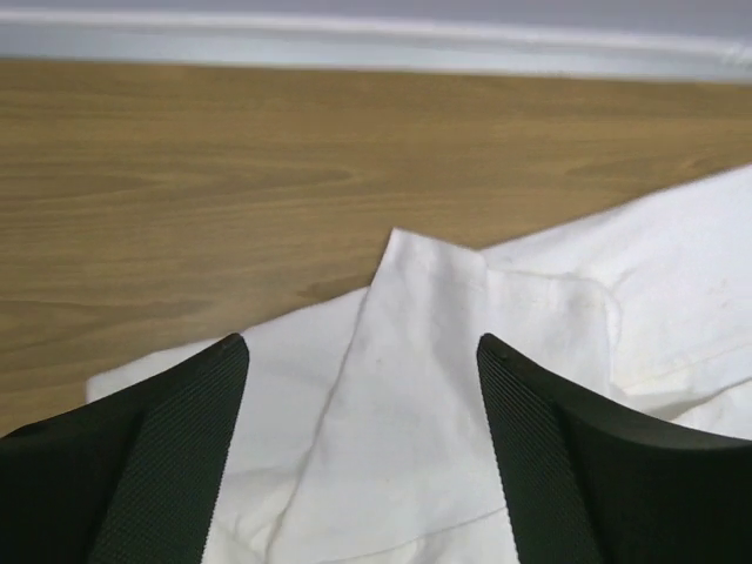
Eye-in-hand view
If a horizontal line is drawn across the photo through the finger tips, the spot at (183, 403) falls below it.
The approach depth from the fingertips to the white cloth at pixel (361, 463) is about 0.4 in.
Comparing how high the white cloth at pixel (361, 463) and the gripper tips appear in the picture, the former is lower.
